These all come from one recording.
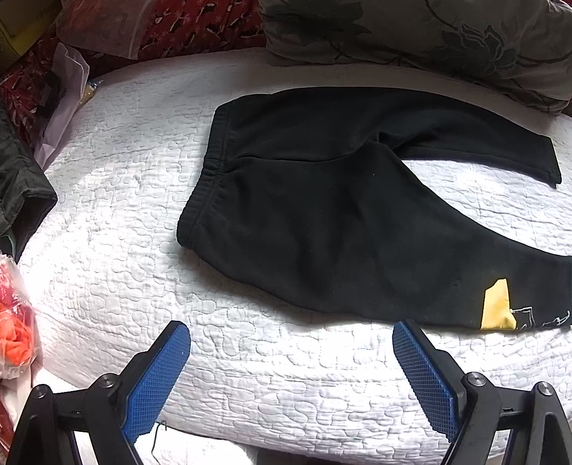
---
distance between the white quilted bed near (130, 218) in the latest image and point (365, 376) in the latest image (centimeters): 40.0
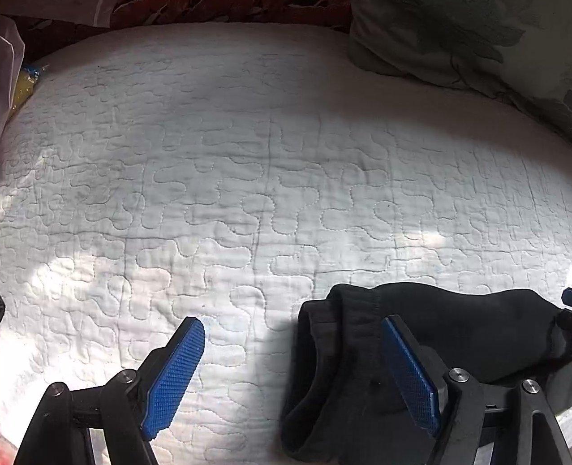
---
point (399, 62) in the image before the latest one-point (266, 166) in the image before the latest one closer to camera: point (266, 166) in the image before the latest one
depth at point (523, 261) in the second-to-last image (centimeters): 29.7
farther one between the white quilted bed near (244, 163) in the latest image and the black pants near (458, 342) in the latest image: white quilted bed
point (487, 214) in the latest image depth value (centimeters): 19.8
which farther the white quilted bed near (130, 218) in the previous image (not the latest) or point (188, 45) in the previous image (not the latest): point (188, 45) in the previous image (not the latest)
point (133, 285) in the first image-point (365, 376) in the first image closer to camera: point (365, 376) in the first image
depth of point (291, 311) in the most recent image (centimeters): 17.6
